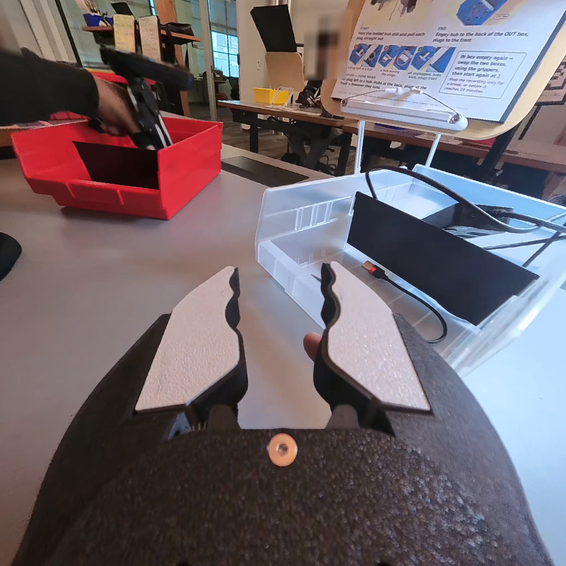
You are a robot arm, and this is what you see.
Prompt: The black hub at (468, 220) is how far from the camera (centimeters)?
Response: 22 cm

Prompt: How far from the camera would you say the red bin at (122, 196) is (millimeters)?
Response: 345 mm

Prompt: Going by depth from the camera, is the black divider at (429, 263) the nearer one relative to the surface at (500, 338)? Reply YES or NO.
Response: NO

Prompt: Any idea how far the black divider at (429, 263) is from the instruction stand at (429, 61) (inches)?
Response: 14 in

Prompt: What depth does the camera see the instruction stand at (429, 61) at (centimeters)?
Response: 37 cm

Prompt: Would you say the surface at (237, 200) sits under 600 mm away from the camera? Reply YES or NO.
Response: YES

